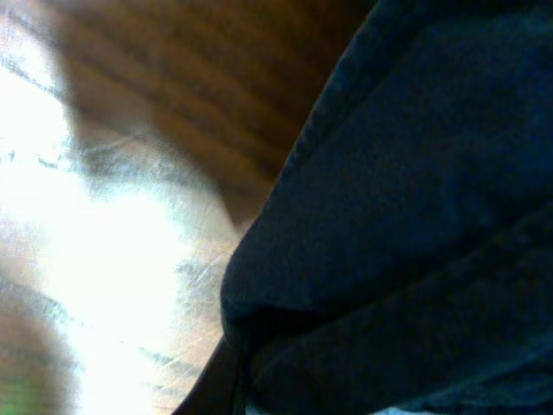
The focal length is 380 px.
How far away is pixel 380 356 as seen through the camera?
0.258ft

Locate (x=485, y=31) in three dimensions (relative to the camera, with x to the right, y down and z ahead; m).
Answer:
(0.049, -0.041, 0.088)

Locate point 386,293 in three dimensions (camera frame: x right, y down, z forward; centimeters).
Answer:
(2.5, 2.0, 8.7)

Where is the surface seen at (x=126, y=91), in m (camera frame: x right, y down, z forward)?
(-0.034, -0.026, 0.084)

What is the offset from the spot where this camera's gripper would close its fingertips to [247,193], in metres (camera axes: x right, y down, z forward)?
(-0.004, -0.038, 0.011)

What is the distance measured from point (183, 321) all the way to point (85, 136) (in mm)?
69

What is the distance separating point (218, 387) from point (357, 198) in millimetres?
50

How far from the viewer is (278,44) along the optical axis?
8.8cm

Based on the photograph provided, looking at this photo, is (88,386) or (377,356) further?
(88,386)

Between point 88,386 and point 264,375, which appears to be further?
point 88,386

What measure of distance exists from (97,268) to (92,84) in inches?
2.05

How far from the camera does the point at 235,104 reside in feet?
0.303

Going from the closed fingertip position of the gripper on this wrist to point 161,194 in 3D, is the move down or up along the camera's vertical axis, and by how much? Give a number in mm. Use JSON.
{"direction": "up", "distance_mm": 37}

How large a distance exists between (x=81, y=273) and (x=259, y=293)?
2.14 inches

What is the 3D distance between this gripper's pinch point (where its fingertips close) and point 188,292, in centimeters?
3.5

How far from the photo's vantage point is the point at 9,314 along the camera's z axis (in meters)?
0.105

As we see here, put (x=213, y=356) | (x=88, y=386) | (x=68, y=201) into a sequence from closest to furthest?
(x=213, y=356) < (x=68, y=201) < (x=88, y=386)

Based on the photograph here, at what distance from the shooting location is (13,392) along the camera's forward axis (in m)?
0.121

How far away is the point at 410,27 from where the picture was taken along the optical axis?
0.296ft

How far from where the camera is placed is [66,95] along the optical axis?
8.1 cm

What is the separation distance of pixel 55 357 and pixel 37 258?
0.133ft

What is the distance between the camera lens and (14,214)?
91mm

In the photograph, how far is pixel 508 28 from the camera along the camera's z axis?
3.43 inches

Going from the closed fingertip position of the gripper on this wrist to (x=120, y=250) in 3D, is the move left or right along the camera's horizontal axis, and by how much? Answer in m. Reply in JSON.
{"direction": "left", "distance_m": 0.040}

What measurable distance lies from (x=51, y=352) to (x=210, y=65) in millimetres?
102

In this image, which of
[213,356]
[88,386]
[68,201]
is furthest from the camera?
[88,386]
